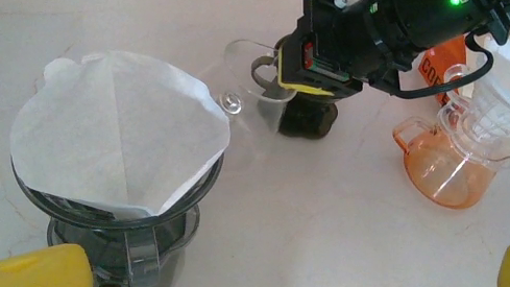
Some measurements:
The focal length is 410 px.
Question: In standard image coordinates, where y grows downward, which of the coffee filter at [111, 135] or the dark grey dripper at [126, 234] has the larger y value?
Answer: the dark grey dripper

Question: If this photo were flipped vertically, would the dark grey dripper at [126, 234] appear on the left or right side of the gripper?
Answer: left

Question: If y counts upward from the bottom of the image, does max(y of the dark grey dripper at [126, 234], y of the coffee filter at [111, 135]) equal the y of the dark grey dripper at [126, 234]?
Answer: no

Question: If this photo were cropped to just its right half, would most of the coffee filter at [111, 135] survive the crop?
Answer: no

